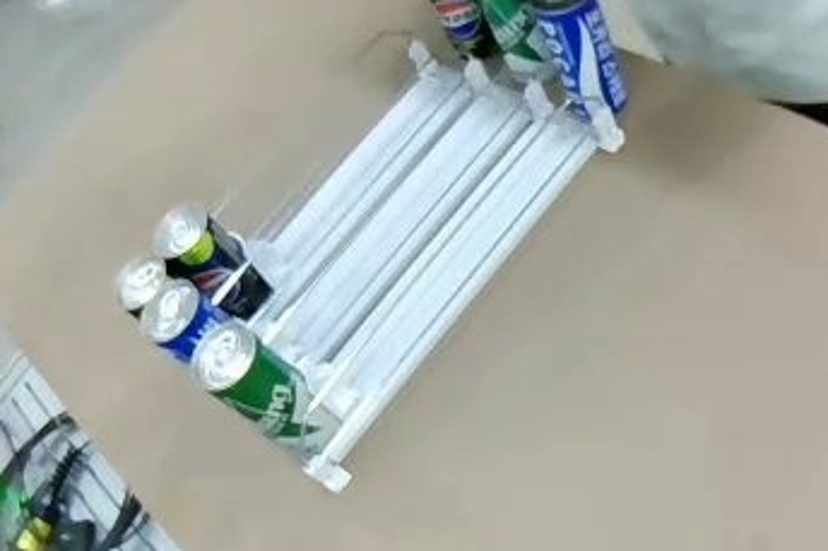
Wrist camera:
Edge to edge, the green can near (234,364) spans 1.9 inches.
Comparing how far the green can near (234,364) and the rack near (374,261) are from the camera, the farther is the rack.
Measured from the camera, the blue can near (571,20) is 24.7 inches away.
